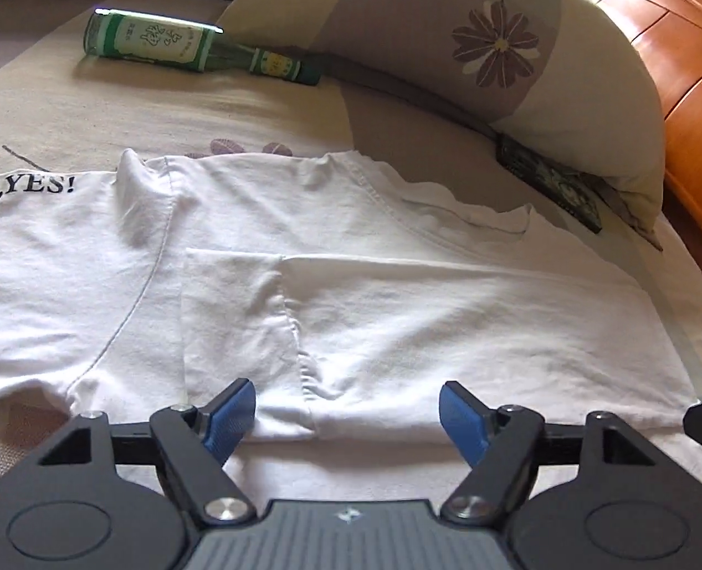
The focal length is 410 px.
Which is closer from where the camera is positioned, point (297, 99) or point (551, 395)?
point (551, 395)

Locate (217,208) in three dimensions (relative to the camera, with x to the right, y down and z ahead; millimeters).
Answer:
(-76, -44, 225)

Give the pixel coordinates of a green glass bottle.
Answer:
(187,47)

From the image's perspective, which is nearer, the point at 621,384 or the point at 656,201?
the point at 621,384

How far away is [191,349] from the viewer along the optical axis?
6.44 inches

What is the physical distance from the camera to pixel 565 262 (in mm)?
330

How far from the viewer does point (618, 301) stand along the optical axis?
1.074 ft

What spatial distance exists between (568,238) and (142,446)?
391 millimetres

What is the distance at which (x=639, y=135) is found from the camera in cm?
44.5

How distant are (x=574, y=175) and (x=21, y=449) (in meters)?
0.64

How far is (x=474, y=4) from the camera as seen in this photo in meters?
0.36

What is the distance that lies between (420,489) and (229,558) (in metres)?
0.13

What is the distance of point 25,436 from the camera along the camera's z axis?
0.11 metres

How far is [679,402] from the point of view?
0.879 ft

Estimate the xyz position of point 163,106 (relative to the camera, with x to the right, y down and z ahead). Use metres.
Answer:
(-0.147, -0.142, 0.280)

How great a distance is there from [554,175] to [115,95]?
484 millimetres

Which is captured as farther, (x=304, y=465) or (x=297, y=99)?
(x=297, y=99)

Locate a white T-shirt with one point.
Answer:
(331, 299)

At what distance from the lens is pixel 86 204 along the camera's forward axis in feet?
0.64
